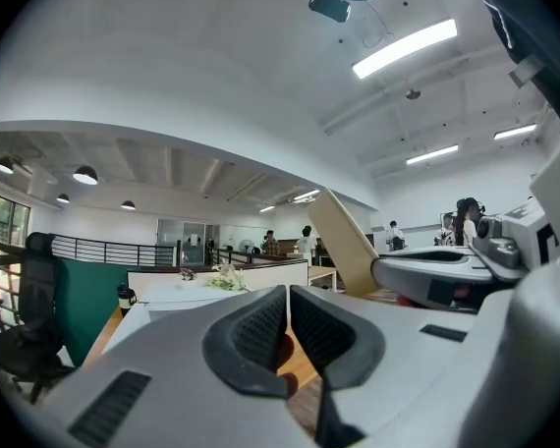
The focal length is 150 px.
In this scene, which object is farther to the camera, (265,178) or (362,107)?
(265,178)

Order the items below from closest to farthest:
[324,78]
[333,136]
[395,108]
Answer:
[324,78] < [395,108] < [333,136]

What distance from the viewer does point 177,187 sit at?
448.2 centimetres

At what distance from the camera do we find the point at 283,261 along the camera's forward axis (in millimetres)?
1607

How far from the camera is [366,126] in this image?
7.626 ft

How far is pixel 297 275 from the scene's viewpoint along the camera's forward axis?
164.4cm

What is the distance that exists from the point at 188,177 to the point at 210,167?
0.999 meters

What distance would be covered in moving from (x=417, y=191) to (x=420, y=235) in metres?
1.245

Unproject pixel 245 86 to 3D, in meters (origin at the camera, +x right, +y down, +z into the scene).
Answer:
(-0.475, -1.794, 1.475)

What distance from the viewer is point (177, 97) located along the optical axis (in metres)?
0.995

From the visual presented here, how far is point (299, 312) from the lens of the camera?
9.8 centimetres

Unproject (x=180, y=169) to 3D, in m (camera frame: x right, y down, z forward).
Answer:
(-2.820, -1.498, 3.573)

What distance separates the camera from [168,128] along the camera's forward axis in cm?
97.6

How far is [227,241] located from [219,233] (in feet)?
1.259

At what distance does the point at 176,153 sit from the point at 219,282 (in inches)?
147.77

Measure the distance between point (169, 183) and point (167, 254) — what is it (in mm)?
2344

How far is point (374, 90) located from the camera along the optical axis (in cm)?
154.1

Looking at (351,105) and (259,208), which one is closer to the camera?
(351,105)

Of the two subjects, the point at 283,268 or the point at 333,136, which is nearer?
the point at 283,268

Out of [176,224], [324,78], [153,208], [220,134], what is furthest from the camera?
[176,224]

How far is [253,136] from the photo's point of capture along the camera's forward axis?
1.533 metres

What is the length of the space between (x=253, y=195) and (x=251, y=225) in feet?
3.612

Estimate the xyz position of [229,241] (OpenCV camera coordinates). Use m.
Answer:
(-1.756, 0.609, 5.018)
